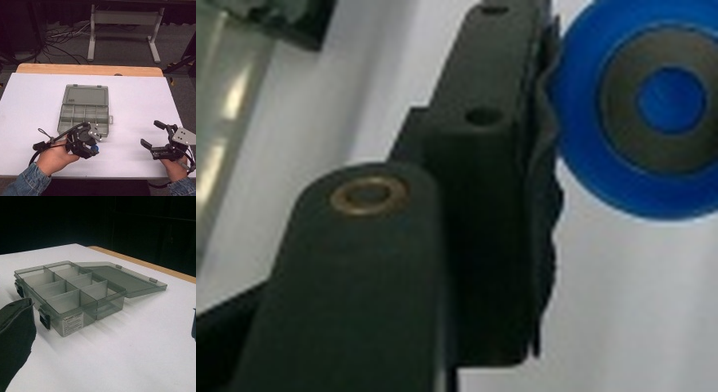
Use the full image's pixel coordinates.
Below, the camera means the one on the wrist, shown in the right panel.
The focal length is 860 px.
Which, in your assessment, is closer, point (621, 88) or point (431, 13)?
point (621, 88)

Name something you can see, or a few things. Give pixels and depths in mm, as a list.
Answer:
- blue disc [669,96]: 92 mm

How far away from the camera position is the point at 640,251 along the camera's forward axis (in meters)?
0.168

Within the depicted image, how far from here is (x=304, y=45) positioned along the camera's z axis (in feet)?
0.575

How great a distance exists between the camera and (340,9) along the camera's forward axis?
18.2 cm

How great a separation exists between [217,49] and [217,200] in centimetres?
3.8

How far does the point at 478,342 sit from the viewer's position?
8.5cm

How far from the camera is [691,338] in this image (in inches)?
6.53

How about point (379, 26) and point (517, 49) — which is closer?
point (517, 49)

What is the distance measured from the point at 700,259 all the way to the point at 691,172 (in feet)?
0.253

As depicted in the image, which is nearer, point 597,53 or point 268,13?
point 597,53

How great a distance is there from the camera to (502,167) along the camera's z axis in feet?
0.252

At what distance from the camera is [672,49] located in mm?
90

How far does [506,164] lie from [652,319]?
100mm

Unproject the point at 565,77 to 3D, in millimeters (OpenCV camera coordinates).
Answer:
(12, -13, 94)

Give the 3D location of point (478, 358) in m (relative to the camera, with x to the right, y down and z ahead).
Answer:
(0.003, 0.016, 0.087)

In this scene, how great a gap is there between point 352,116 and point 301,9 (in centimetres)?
2.7

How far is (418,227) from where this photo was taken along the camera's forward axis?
7.1cm
